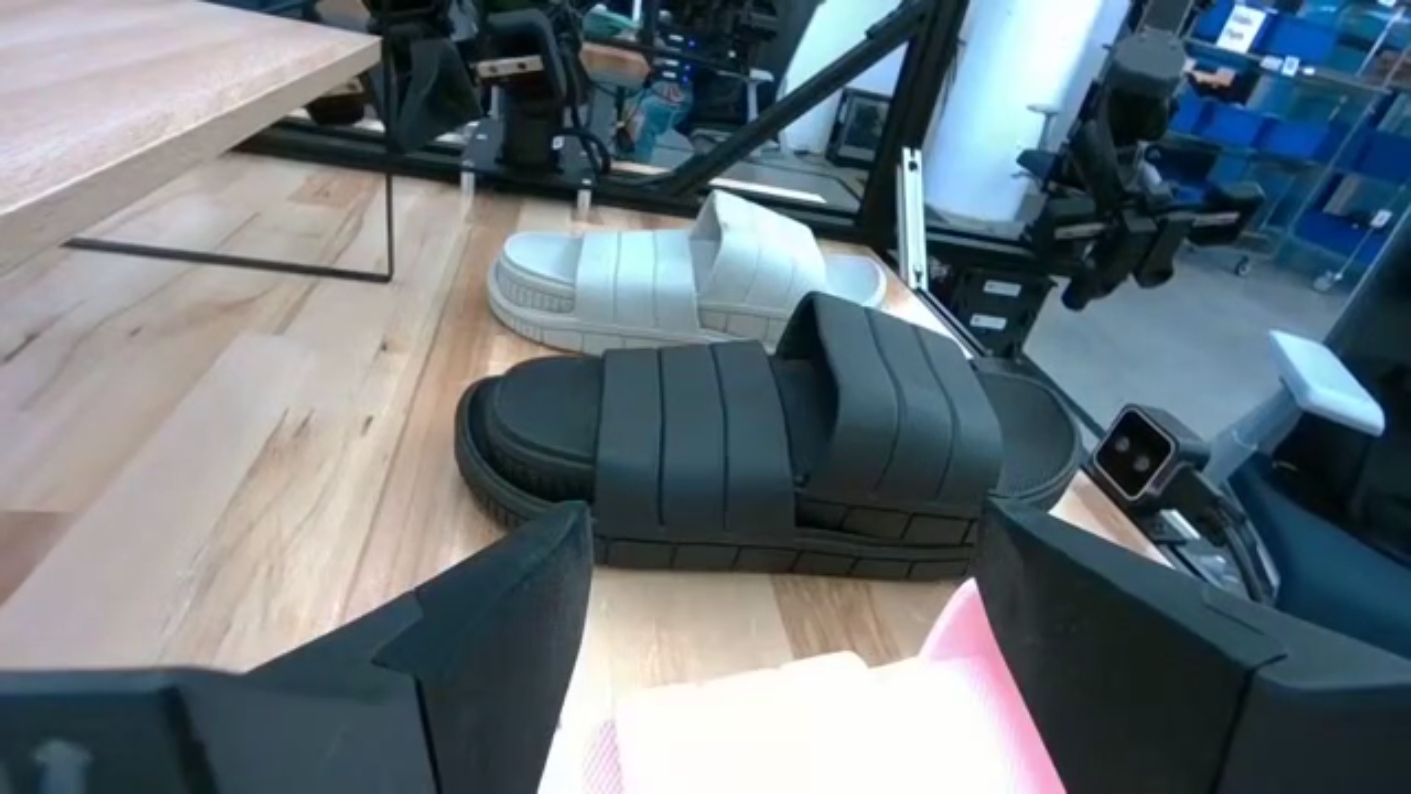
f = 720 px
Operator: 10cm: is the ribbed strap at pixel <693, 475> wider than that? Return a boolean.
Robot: false
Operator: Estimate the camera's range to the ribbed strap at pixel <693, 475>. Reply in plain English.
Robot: 28.4cm or so.
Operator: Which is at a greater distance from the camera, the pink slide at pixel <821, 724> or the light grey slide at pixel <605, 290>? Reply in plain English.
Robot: I think the light grey slide.
